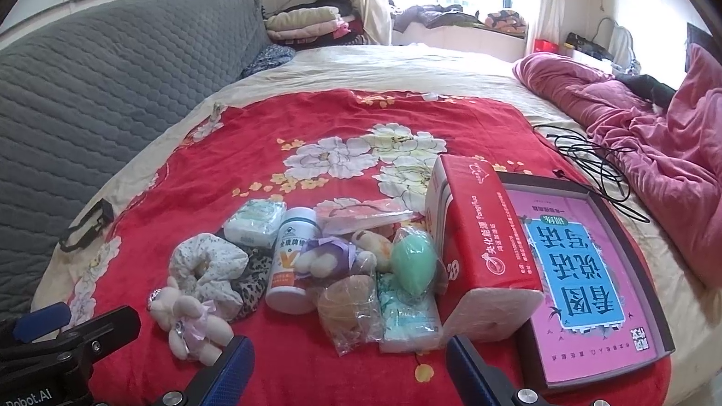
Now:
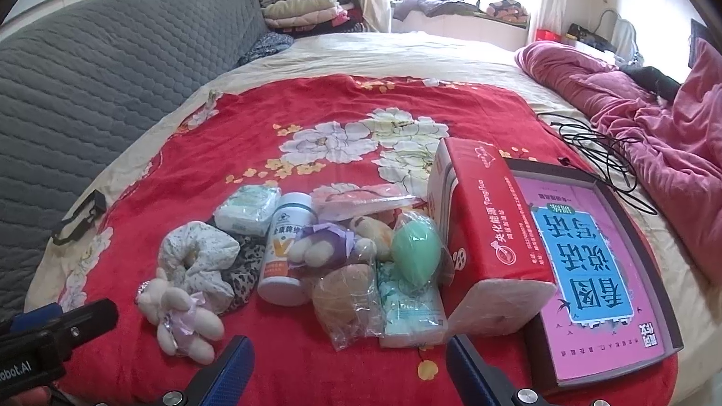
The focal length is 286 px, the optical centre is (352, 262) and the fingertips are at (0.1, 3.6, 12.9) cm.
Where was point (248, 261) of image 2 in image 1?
[255, 272]
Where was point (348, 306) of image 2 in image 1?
[350, 313]
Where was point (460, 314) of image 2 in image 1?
[454, 321]
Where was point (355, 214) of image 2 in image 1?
[356, 228]
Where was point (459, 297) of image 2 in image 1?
[453, 305]
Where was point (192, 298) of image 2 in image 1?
[203, 306]
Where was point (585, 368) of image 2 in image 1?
[576, 372]
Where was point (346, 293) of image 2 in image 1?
[348, 302]
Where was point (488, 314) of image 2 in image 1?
[481, 321]
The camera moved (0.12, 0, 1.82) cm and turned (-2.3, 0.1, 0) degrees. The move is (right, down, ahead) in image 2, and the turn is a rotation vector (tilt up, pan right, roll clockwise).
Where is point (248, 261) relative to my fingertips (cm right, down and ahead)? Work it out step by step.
Same point in image 1: (255, 272)
Lens distortion: small
Corrected for the turn = (255, 272) rotated by (2.3, -0.1, 0) degrees = (255, 261)
Shift in x = 255 - 248 = 7 px, too small to triangulate
Depth by eye ~ 27.5 cm
Right of the camera ~ -10.5 cm
Down from the camera ~ 0.0 cm
Offset = (right, down, depth) - fingertips = (-10.5, 0.0, 27.5) - (0.1, 3.6, 12.9) = (-10.6, -3.6, 14.6) cm
Would the fingertips close on that exact spot? no
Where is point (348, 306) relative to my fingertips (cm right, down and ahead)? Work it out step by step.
Same point in image 1: (350, 313)
Lens distortion: small
Corrected for the turn = (350, 313) rotated by (2.3, -0.1, 0) degrees = (350, 301)
Shift in y = 301 - 306 = -5 px, too small to triangulate
Depth by eye ~ 20.7 cm
Right of the camera = (x - centre x) * depth / focal length = (348 - 352) * 20.7 / 286 = -0.3 cm
Down from the camera = (y - centre y) * depth / focal length = (306 - 262) * 20.7 / 286 = 3.2 cm
Offset = (right, down, depth) - fingertips = (-0.3, 3.2, 20.7) - (0.1, 3.6, 12.9) = (-0.4, -0.4, 7.8) cm
Would the fingertips close on that exact spot? no
